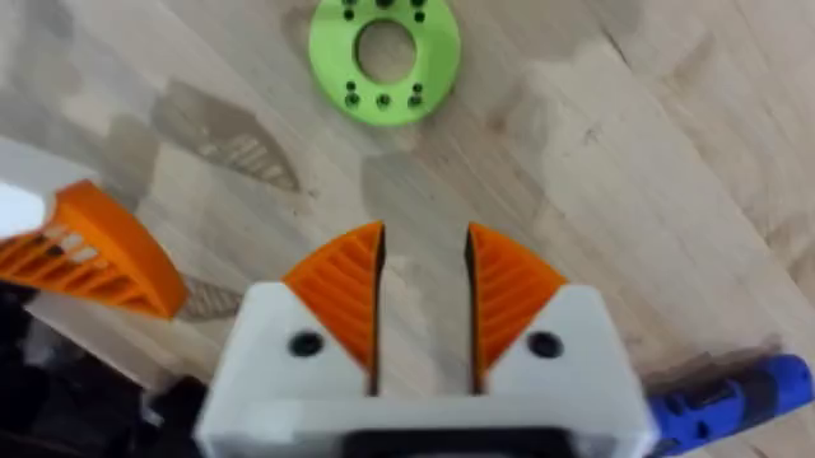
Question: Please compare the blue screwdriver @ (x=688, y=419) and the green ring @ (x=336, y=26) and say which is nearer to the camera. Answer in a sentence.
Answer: The nearer one is the green ring.

